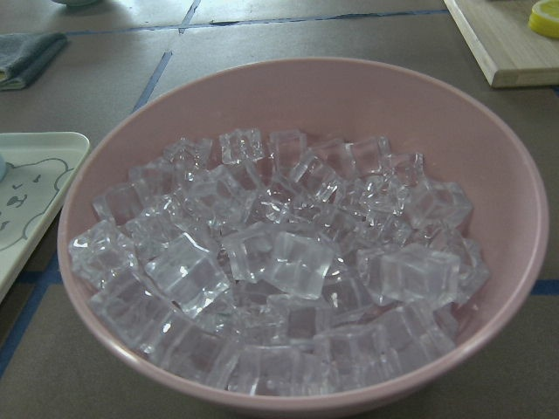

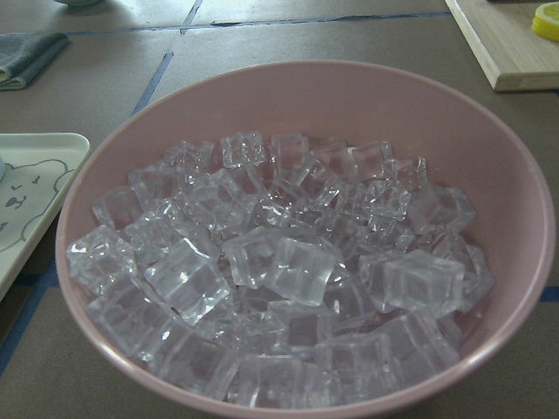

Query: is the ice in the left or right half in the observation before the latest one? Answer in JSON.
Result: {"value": "left"}
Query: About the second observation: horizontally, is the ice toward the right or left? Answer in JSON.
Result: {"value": "left"}
